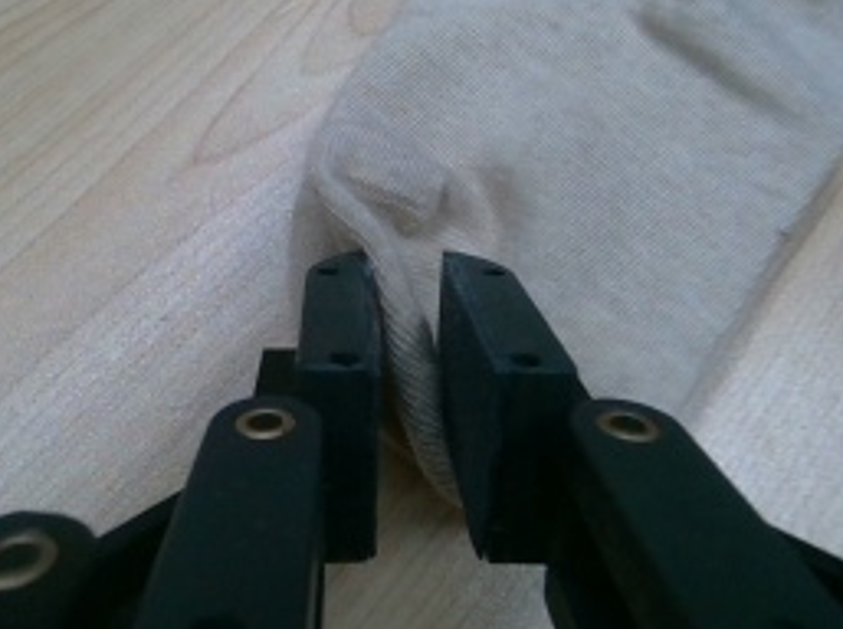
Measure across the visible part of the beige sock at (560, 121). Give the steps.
Actual size ≈ 7.9 cm
Opposite edges: (402, 18), (773, 260)
Size in the image = √((773 - 402)² + (260 - 18)²) = 443 px
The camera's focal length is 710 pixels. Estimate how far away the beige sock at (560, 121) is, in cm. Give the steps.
Depth = focal length × actual size / size in the image = 710 × 7.9 / 443 = 12.7 cm
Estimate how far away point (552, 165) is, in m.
0.121
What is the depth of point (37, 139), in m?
0.146
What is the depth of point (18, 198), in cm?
14.0
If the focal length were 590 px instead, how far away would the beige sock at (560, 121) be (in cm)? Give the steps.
Depth = focal length × actual size / size in the image = 590 × 7.9 / 443 = 10.5 cm
